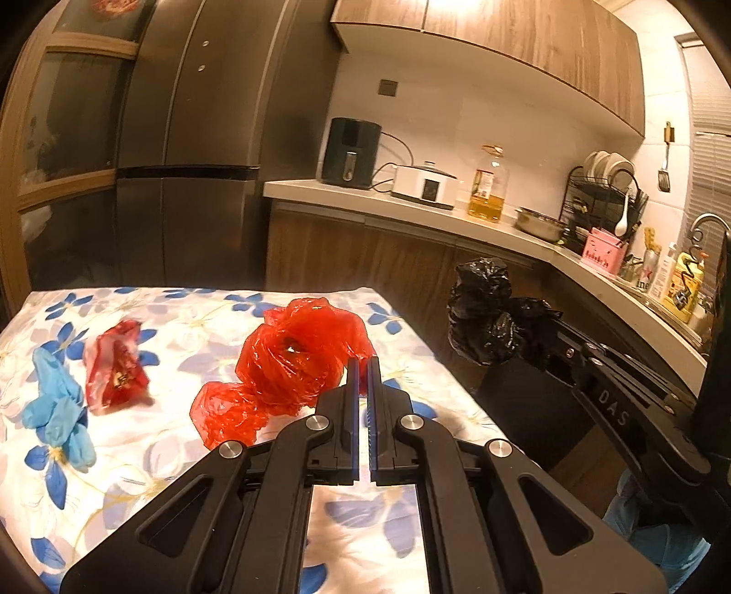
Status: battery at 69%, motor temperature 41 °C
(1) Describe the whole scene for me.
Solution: This is a kitchen seen through a wide-angle lens, with a table in front covered by a white cloth with blue flowers. Crumpled plastic bags lie on the table, and a second gripper at the right holds a black one. Behind are a tall dark fridge, wooden cabinets and a pale counter with appliances, a bottle of oil and a dish rack.
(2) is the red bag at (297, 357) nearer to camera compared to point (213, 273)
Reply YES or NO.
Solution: YES
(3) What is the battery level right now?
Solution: 69%
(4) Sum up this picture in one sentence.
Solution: A black gripper reaches toward crumpled plastic bags on a flower-patterned tablecloth in a kitchen.
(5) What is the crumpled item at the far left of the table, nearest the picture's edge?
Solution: A light blue plastic bag
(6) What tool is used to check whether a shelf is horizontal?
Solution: A spirit level
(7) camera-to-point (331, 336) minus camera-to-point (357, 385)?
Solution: approximately 4.1 cm
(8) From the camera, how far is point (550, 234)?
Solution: approximately 105.4 cm
